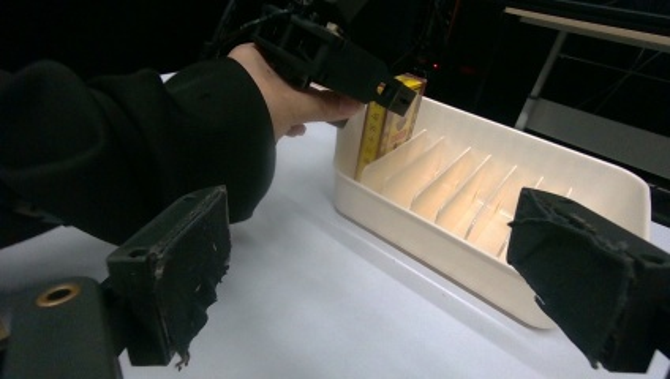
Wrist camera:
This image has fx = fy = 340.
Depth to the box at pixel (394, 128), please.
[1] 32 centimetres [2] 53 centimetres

1

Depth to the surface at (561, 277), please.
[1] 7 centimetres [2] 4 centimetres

1

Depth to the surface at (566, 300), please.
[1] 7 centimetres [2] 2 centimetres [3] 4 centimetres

1

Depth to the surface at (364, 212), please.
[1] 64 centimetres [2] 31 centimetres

2

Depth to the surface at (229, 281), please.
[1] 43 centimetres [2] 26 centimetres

2

